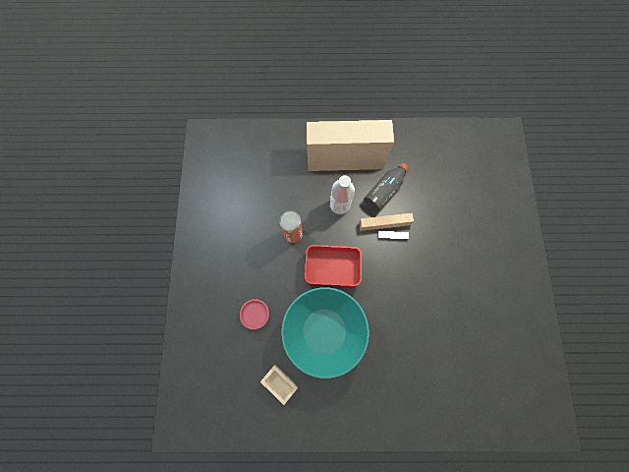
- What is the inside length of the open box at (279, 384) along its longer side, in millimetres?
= 65
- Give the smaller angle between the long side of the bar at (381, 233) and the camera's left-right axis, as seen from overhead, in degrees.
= 3
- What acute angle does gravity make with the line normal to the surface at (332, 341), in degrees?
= 0
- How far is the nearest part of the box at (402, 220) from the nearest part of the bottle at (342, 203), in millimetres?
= 44
